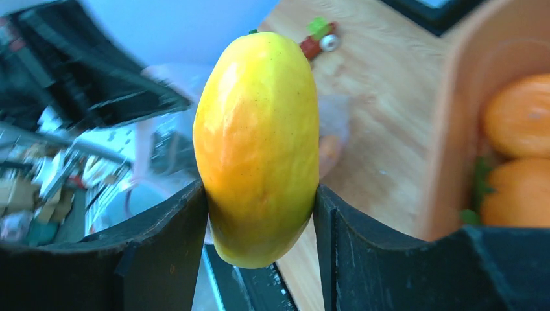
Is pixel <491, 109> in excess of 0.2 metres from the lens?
Yep.

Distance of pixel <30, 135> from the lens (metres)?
I'd say 0.562 metres.

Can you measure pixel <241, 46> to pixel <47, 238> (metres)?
Somewhere around 4.308 metres.

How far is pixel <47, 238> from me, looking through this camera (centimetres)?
I'd say 330.1 centimetres.

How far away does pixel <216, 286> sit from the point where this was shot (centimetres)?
Somewhere near 48.6 centimetres.

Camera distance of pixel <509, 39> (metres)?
Around 0.221 metres.

